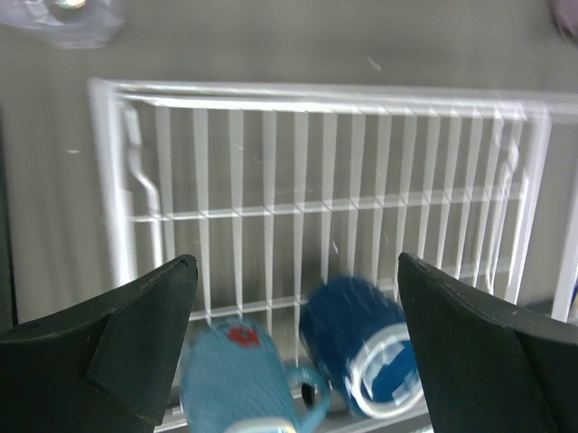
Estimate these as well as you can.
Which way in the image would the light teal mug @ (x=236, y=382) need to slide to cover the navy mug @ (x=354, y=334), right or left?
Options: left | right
right
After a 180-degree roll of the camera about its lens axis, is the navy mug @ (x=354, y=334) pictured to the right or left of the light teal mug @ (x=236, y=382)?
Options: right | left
left
